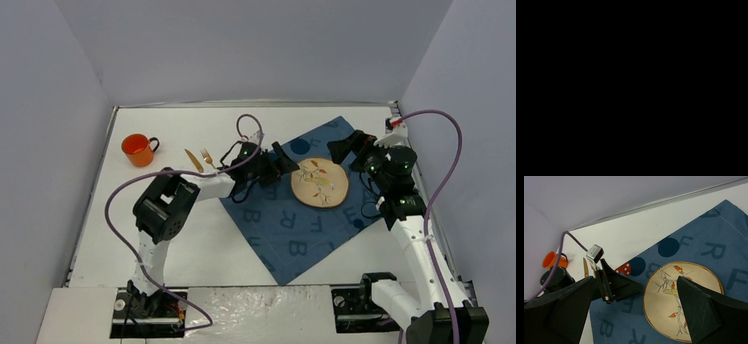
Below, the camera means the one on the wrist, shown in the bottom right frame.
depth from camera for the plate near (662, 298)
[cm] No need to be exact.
Around 38 cm
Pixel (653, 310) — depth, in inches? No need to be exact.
Around 15 in
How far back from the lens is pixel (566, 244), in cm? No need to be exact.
Around 82 cm
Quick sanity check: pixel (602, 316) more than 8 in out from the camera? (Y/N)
Y
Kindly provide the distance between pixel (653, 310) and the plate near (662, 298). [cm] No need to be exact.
Around 4 cm
